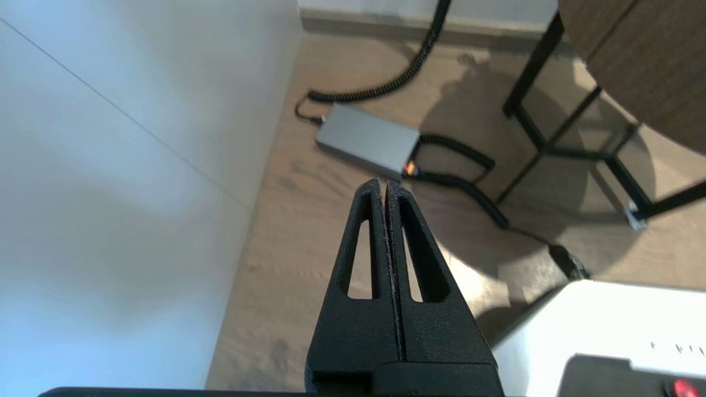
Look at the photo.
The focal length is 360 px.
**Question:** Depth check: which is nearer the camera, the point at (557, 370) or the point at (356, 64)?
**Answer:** the point at (557, 370)

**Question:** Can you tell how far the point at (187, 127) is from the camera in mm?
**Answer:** 517 mm

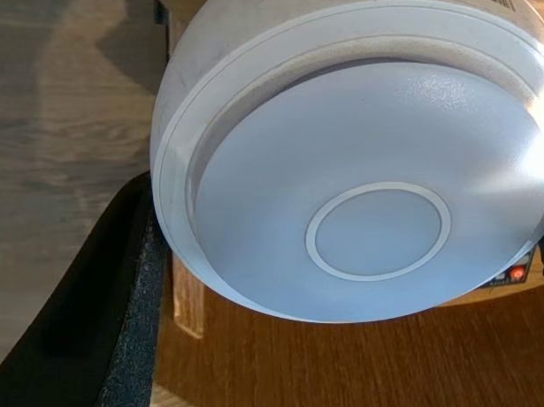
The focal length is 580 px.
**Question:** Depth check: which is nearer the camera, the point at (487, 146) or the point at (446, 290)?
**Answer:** the point at (487, 146)

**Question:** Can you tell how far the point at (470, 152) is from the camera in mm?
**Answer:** 95 mm

